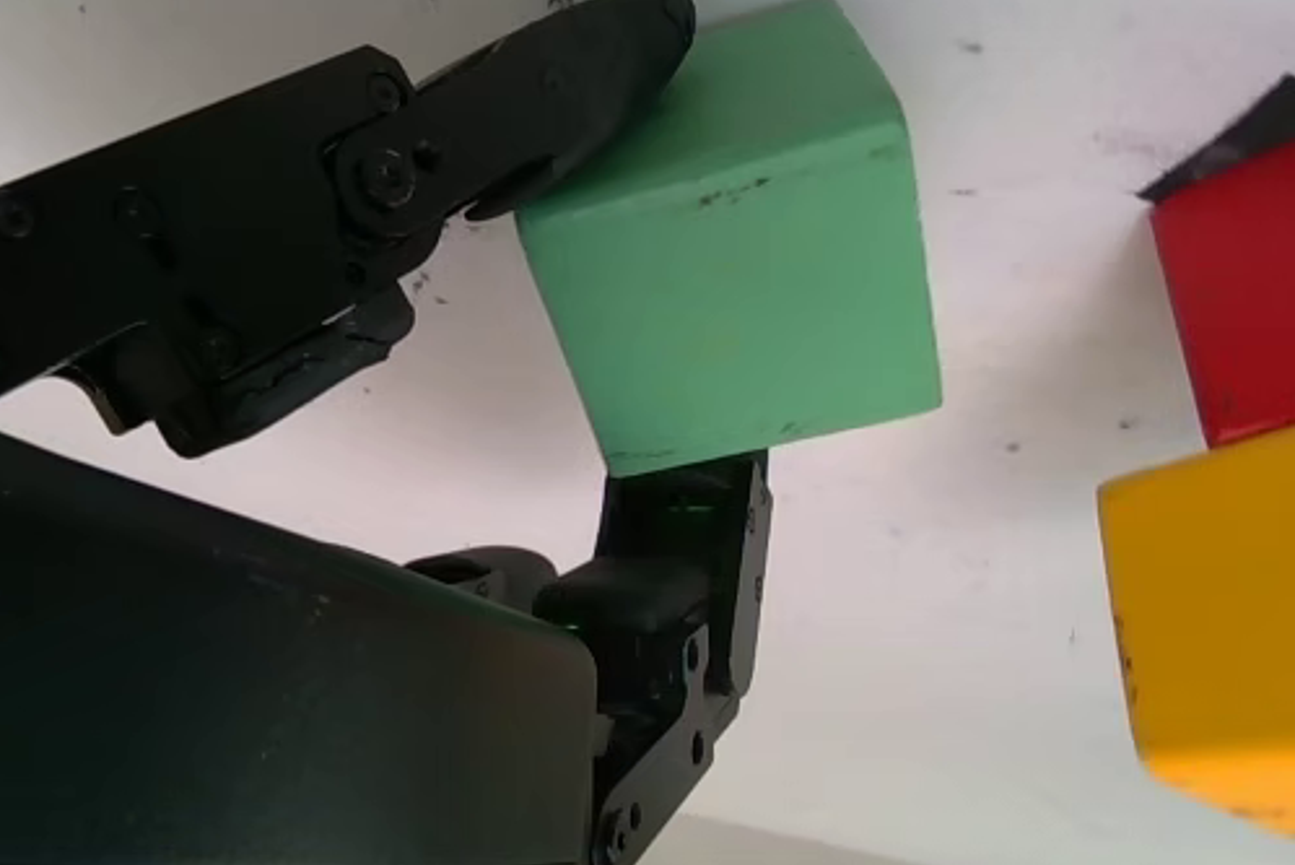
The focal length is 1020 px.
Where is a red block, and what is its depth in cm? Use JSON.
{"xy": [1236, 237], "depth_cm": 16.3}
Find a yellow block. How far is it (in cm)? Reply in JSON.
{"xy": [1208, 536], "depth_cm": 14.4}
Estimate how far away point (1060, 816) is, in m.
0.559
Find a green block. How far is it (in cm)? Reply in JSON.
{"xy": [730, 198], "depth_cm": 11.0}
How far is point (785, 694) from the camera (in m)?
0.446
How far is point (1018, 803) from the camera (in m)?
0.548
